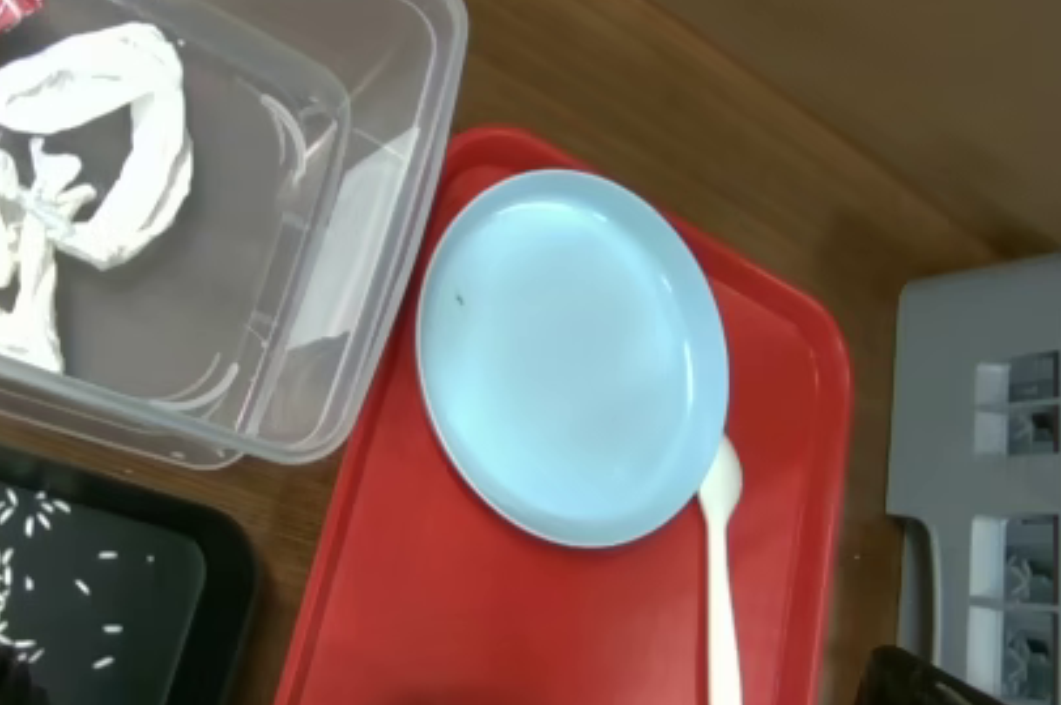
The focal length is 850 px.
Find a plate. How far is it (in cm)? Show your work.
Position in the image: (571, 335)
Edges: (573, 173), (573, 544)
Span in pixels = 544 - 173 = 371 px
Real span ≈ 18.6 cm
Depth = focal length * real span / span in pixels = 850 * 18.6 / 371 = 42.6 cm
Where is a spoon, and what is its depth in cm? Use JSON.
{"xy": [722, 484], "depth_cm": 45.9}
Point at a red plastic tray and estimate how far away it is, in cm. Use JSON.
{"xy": [495, 651], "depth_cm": 38.7}
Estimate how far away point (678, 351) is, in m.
0.457
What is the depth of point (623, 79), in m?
0.475
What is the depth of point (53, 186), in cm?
30.5
